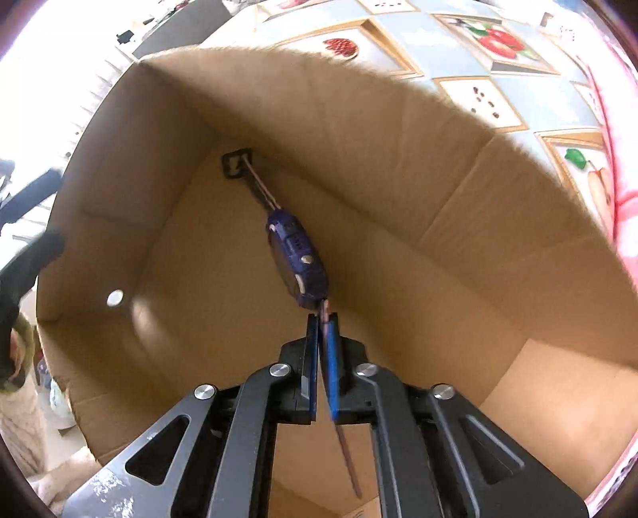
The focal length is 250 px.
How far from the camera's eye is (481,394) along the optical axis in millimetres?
132

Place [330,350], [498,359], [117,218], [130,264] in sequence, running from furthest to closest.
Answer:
[130,264] → [117,218] → [498,359] → [330,350]

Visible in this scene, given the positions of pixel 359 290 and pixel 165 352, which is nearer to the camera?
pixel 359 290

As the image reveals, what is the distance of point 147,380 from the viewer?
18.8cm

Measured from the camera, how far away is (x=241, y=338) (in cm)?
17.1

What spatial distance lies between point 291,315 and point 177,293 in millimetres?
110

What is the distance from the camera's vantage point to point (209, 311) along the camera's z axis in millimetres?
178

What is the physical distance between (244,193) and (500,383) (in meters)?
0.25

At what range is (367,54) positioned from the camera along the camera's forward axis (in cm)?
18.5

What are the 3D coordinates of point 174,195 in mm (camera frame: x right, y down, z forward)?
(-148, -65, 201)

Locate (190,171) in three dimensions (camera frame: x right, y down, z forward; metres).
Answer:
(-0.133, -0.088, 0.202)

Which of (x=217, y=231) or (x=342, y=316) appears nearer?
(x=342, y=316)

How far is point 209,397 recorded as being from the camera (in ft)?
0.20

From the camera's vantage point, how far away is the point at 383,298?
0.16 m

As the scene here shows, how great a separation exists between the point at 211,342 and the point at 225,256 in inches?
2.80

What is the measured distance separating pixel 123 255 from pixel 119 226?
0.117 ft

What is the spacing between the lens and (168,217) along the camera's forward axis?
0.654ft
